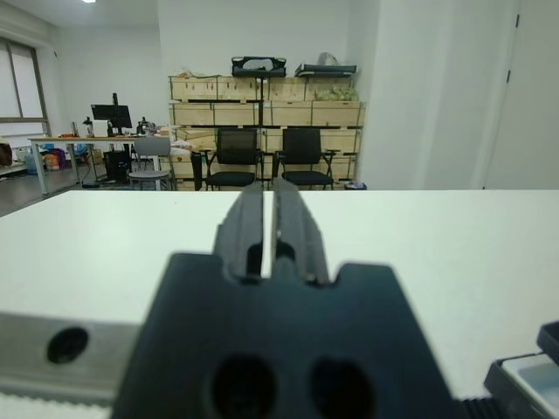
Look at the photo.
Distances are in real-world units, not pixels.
[INFO] direct distance the spot at (327, 88)–the spot at (220, 23): 5.0 ft.
[INFO] the spot at (452, 330) to the spot at (471, 195) dist: 1.9 ft.
[INFO] the spot at (452, 330) range from camera: 0.7 ft.
